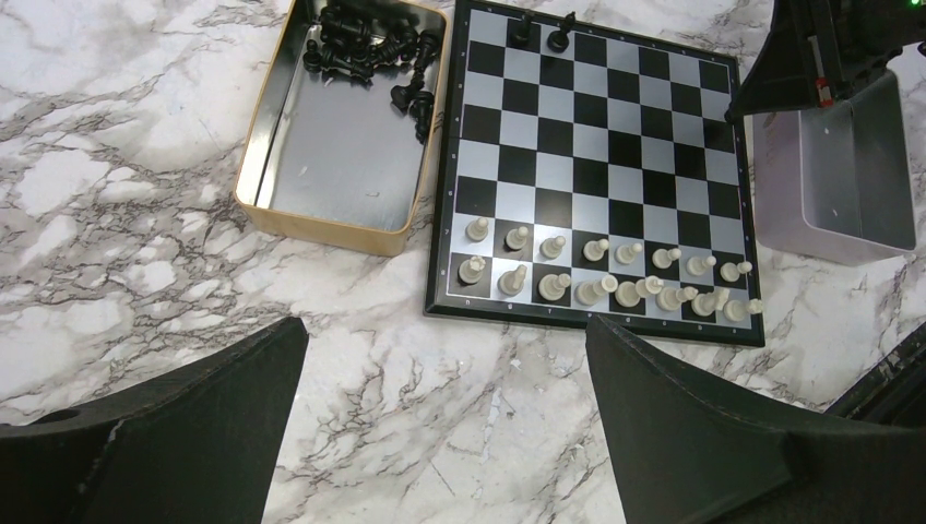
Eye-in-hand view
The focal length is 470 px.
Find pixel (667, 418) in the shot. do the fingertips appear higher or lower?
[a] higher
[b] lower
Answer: a
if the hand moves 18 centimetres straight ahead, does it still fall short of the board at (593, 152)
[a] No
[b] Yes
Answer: b
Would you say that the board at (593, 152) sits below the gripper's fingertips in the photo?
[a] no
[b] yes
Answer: a
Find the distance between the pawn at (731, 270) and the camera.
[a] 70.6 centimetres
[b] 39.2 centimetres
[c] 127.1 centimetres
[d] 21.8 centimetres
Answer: b
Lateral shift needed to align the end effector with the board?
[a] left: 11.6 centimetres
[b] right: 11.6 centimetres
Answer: b
